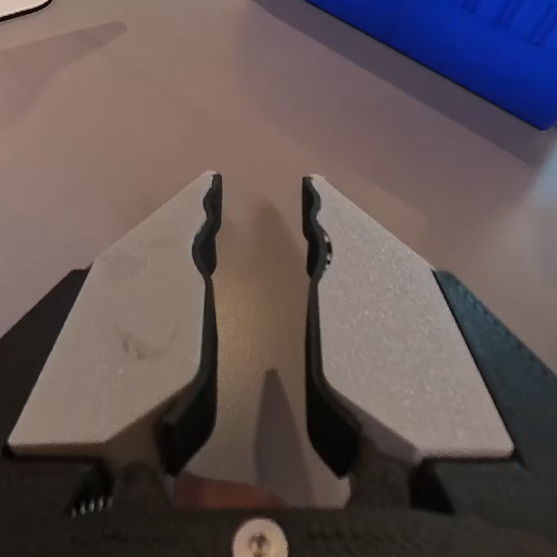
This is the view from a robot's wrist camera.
In camera coordinates, the surface at (21, 473) has a depth of 6.3 centimeters.
Between the surface at (511, 221) and the surface at (167, 2), the distance is 28.1 centimeters.
The direct distance between the surface at (404, 280) and the surface at (20, 221) works out to 18.6 centimeters.
Taking depth into account, the surface at (72, 89) and the surface at (21, 473) are 25.6 centimeters apart.
In camera coordinates, the surface at (72, 89) has a depth of 26.0 centimeters.
Looking at the surface at (404, 280) and the surface at (167, 2), the camera sits closer to the surface at (404, 280).
Looking through the camera, the surface at (511, 221) is about 26.8 centimeters away.
In this image, the depth of the surface at (20, 221) is roughly 20.9 centimeters.
